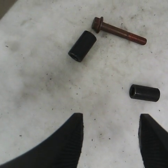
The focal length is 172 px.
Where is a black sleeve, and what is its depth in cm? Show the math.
Location: (144, 93)
Opposite edges: (129, 90), (159, 95)
Apparent size = √((159 - 129)² + (95 - 90)²) = 30 px
Actual size ≈ 3.7 cm
Distance from the camera = focal length × actual size / apparent size = 172 × 3.7 / 30 = 21.2 cm
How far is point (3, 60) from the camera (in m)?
0.182
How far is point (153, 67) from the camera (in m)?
0.231
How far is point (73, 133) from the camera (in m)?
0.091
